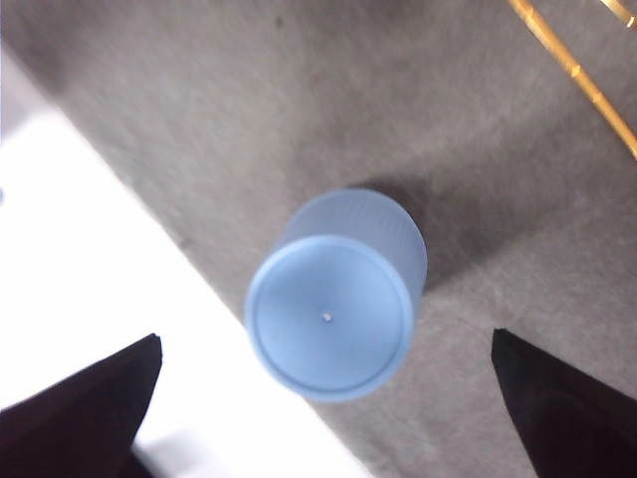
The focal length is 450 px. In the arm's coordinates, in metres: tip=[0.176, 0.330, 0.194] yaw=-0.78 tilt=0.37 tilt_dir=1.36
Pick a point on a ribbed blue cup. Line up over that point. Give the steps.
Ribbed blue cup: pixel (332, 303)
Spot straight below the gripper: (345, 321)
Error right in the picture ≈ -0.004 m
Error up in the picture ≈ 0.006 m
Picture right, in the arm's axes = (cos(yaw), sin(yaw)) = (cos(-0.78), sin(-0.78)) = (0.711, -0.703)
Picture up, in the arm's axes = (-sin(yaw), cos(yaw)) = (0.703, 0.711)
Move = error right × picture right + error up × picture up = -0.004 × (0.711, -0.703) + 0.006 × (0.703, 0.711) = (0.001, 0.007) m
Goal = tip + move = (0.176, 0.330) + (0.001, 0.007) = (0.177, 0.337) m
Length of the move = √(0.001² + 0.007²) = 0.007 m
Lined up before moving (within 0.02 m)? 0.007 < 0.02, so yes
